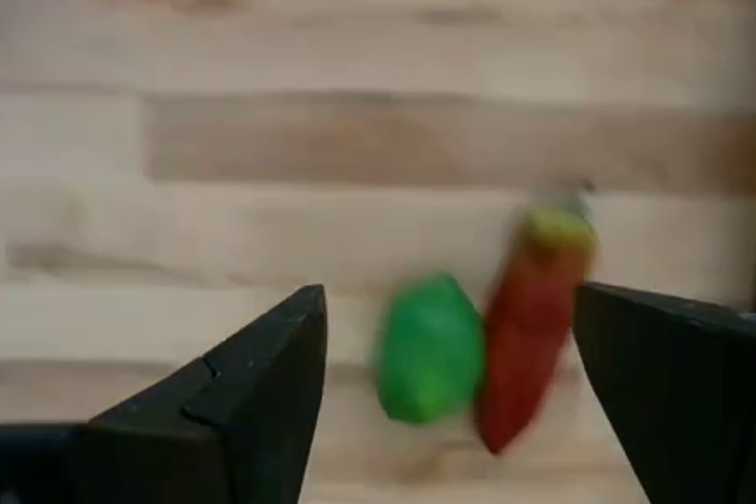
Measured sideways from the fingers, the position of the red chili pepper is 0.046 m right.
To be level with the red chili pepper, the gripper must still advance 0.119 m.
